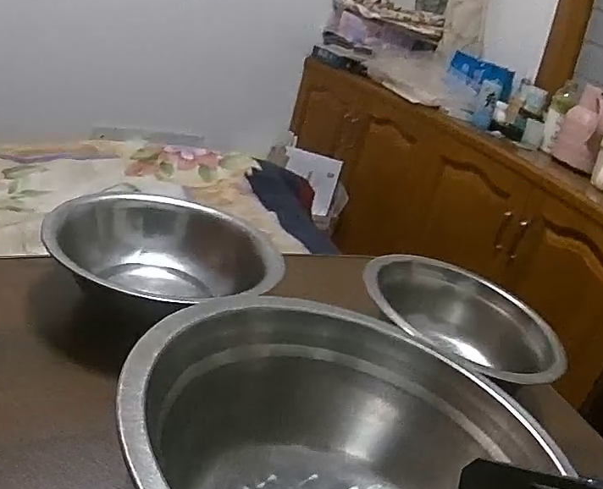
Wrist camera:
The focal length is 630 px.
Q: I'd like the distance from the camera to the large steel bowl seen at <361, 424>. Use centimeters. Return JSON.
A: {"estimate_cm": 24.4}
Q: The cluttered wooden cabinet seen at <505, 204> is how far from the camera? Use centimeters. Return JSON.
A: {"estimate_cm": 153.5}
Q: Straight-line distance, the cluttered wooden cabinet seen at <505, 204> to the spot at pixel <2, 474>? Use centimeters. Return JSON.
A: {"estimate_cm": 148.0}
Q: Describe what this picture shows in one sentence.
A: Three bowls sit on a brown table, with a floral-covered bed and a cabinet topped with bottles and other items behind them.
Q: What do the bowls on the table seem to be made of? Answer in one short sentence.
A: They seem to be made of shiny metal, probably stainless steel.
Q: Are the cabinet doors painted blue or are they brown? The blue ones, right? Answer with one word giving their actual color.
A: Brown
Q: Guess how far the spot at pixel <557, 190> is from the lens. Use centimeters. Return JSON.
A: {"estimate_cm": 140.3}
